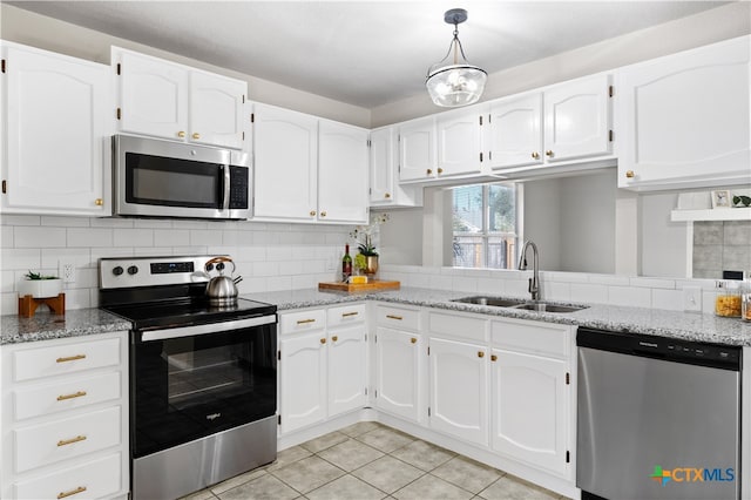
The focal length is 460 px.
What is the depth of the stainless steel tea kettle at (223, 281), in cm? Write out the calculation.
Edges: (224, 256), (224, 306)
Actual size ≈ 30.4 cm
Size in the image = 306 - 256 = 50 px
Depth = focal length * actual size / size in the image = 460 * 30.4 / 50 = 279.7 cm
